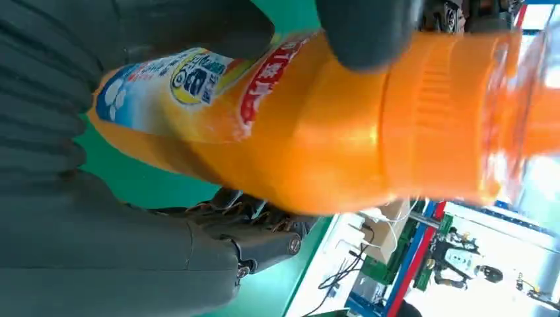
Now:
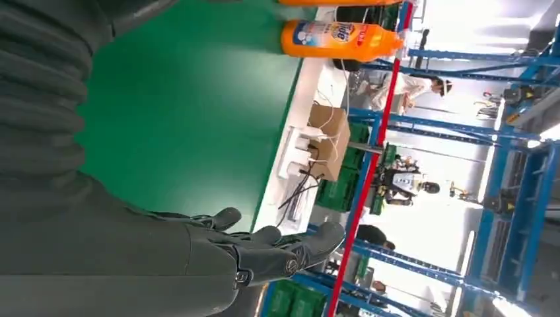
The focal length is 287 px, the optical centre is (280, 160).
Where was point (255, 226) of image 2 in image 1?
[291, 305]
